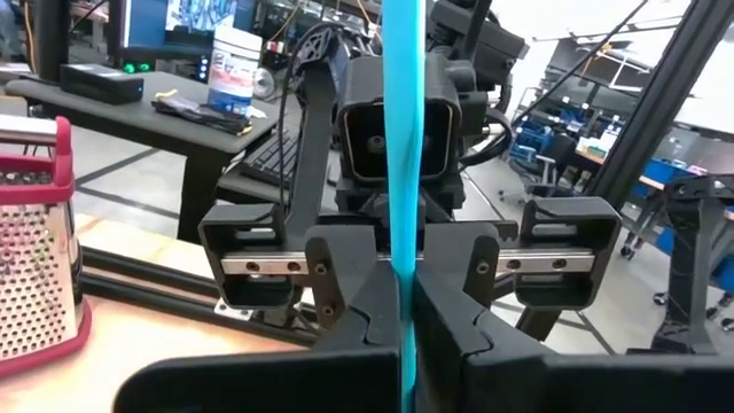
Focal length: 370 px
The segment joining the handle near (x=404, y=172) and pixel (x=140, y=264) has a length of 59.0 cm.
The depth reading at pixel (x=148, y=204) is 231.6 cm.
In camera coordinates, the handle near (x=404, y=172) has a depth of 8.3 cm.
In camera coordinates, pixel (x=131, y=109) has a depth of 80.5 cm.
